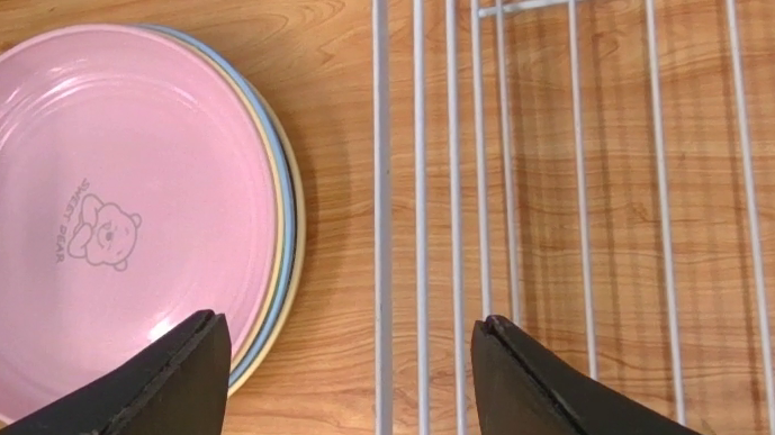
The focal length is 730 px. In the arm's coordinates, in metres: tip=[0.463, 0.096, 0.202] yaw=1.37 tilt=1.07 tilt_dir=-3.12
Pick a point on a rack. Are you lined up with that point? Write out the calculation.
Rack: at (754, 88)
Going straight down, the gripper lands at: (508, 342)
Gap right in the picture ≈ 0.104 m
Gap up in the picture ≈ 0.102 m
Picture right, in the arm's axes = (cos(yaw), sin(yaw)) = (cos(1.37), sin(1.37)) = (0.199, 0.980)
Picture up, in the arm's axes = (-sin(yaw), cos(yaw)) = (-0.980, 0.199)
Move = gap right × picture right + gap up × picture up = 0.104 × (0.199, 0.980) + 0.102 × (-0.980, 0.199) = (-0.079, 0.122) m
Goal = tip + move = (0.463, 0.096) + (-0.079, 0.122) = (0.384, 0.218) m
Distance to move = √((-0.079)² + 0.122²) = 0.145 m
Lined up (within 0.02 m)? 0.145 ≥ 0.02, so no
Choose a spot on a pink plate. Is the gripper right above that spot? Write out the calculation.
Pink plate: at (93, 208)
Going straight down, the gripper lands at: (508, 342)
Gap right in the picture ≈ -0.203 m
Gap up in the picture ≈ 0.070 m
Picture right, in the arm's axes = (cos(yaw), sin(yaw)) = (cos(1.37), sin(1.37)) = (0.199, 0.980)
Picture up, in the arm's axes = (-sin(yaw), cos(yaw)) = (-0.980, 0.199)
Move = gap right × picture right + gap up × picture up = -0.203 × (0.199, 0.980) + 0.070 × (-0.980, 0.199) = (-0.109, -0.185) m
Goal = tip + move = (0.463, 0.096) + (-0.109, -0.185) = (0.354, -0.089) m
Distance to move = √((-0.109)² + (-0.185)²) = 0.215 m
Lined up (within 0.02 m)? 0.215 ≥ 0.02, so no
